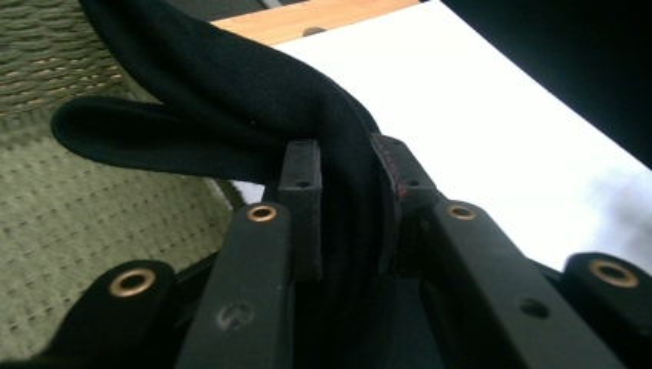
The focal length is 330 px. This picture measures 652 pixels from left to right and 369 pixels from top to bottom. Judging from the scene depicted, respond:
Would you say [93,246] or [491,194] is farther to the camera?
[491,194]

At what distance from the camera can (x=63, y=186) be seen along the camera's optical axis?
27.7cm

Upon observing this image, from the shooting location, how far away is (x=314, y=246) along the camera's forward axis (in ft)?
0.280

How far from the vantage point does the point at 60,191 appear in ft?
0.901

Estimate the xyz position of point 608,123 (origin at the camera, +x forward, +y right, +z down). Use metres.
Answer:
(0.503, 0.432, -0.092)

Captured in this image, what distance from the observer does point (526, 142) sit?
0.435 meters

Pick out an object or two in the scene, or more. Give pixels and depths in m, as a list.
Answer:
- cloth [231, 99]: 0.106 m
- basket weave [83, 231]: 0.260 m

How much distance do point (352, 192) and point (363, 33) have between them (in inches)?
17.58

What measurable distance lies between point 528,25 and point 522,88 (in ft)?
0.555

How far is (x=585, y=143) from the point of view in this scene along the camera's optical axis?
1.504 feet

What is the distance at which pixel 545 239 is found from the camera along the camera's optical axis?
0.359m

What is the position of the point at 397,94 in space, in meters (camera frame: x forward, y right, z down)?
(0.432, 0.095, -0.116)

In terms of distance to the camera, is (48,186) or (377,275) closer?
(377,275)

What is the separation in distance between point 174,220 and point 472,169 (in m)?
0.323

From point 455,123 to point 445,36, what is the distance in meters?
0.190

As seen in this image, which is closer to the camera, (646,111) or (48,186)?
(48,186)

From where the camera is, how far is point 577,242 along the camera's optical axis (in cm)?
36.6

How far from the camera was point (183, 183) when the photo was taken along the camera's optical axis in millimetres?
294
